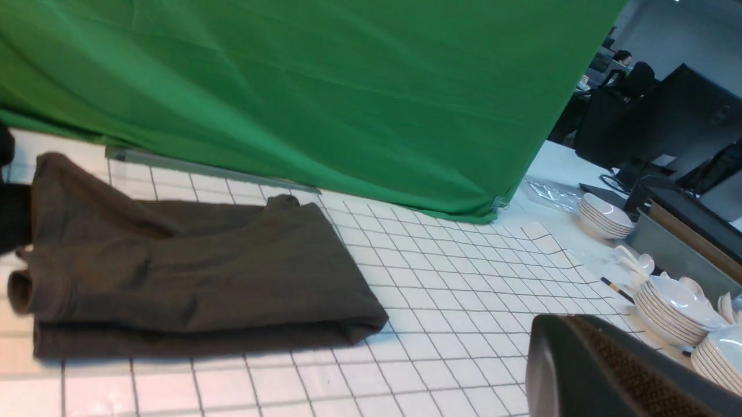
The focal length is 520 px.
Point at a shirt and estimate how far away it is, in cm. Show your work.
Location: (174, 271)
Endpoints: (30, 252), (387, 316)
Apparent span = √((387 - 30)² + (316 - 252)²) = 363 px
Actual span ≈ 32.4 cm
Depth = focal length · actual span / apparent span = 520 · 32.4 / 363 = 46.4 cm
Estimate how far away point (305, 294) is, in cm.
51.6
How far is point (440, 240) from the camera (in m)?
0.86
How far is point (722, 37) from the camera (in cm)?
444.5
